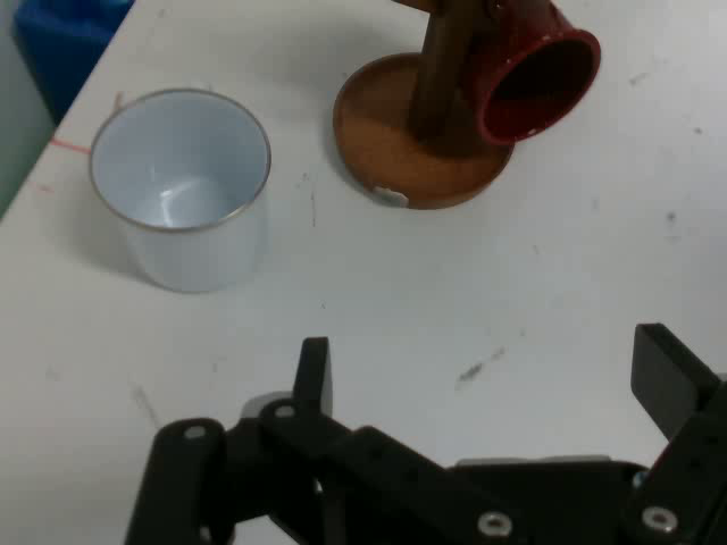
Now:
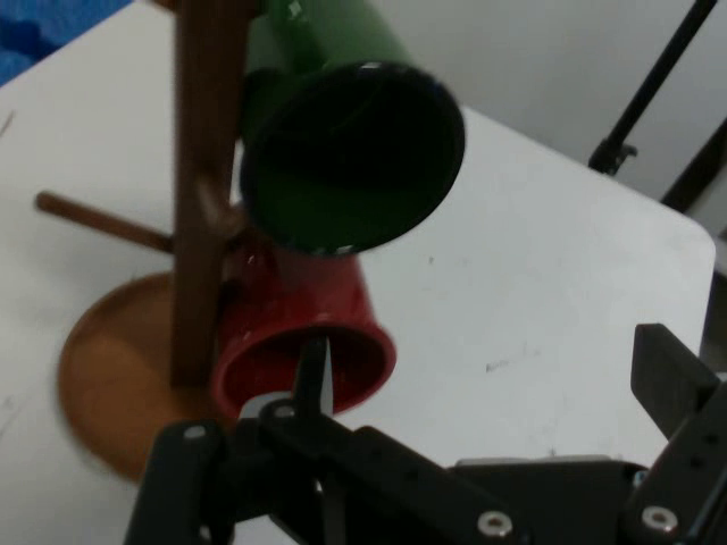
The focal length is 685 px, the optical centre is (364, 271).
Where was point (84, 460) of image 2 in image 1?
[378, 203]
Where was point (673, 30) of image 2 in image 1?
out of view
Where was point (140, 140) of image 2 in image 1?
out of view
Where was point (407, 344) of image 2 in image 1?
hidden
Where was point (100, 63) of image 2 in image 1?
out of view
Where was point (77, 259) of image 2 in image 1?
[301, 66]
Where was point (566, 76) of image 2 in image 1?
out of view
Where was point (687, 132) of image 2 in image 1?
out of view
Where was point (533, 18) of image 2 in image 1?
out of view
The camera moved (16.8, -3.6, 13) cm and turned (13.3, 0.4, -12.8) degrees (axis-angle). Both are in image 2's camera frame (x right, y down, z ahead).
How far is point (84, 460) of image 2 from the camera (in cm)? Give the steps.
Match in image 1: (378, 203)
Lens distortion: small
Corrected for the turn = (378, 203) rotated by (-13.3, -0.4, 12.8) degrees = (370, 366)
Shift in x = 370 − 84 = 286 px
Pixels from centre = 370 − 364 = 6 px
Depth = (focal length × move right − pixels from centre × move ahead) / shift = (685 × 16.8 − 6 × 13) / 286 = (11508 − 78) / 286 = 11430 / 286 = 40.0 cm
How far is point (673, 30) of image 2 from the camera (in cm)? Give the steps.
Match in image 1: out of view, so can't triangulate
Depth ≈ 91.6 cm
